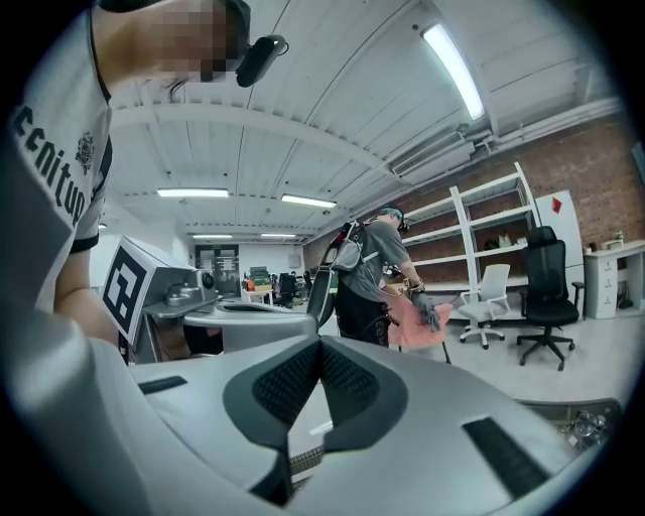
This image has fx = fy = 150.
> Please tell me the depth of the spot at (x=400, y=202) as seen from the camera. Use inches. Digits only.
108.9
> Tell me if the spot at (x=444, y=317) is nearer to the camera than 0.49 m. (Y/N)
N
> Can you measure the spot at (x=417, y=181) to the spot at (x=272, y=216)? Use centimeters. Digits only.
334.2
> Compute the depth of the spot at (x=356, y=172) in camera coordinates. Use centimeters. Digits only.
241.9
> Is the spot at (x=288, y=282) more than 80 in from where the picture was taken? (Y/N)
Y
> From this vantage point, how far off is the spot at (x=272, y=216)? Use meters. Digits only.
3.785
